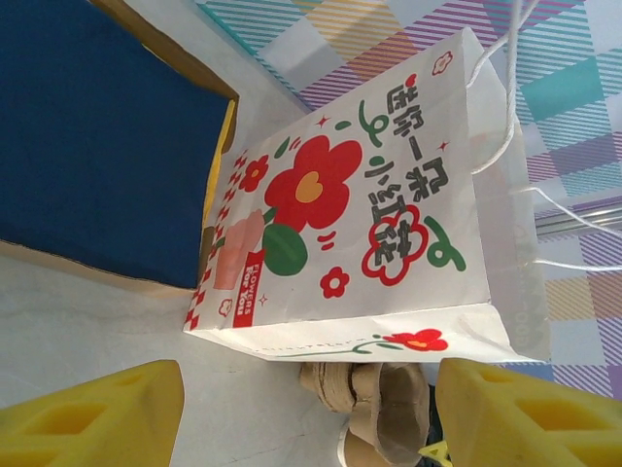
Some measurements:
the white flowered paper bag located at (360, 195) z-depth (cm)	25.9
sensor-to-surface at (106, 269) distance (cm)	26.7
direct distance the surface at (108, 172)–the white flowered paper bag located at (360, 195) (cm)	19.0
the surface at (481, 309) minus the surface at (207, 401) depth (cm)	-17.2
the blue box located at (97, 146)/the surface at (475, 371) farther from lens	blue box located at (97, 146)
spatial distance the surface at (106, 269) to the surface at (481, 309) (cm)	24.0
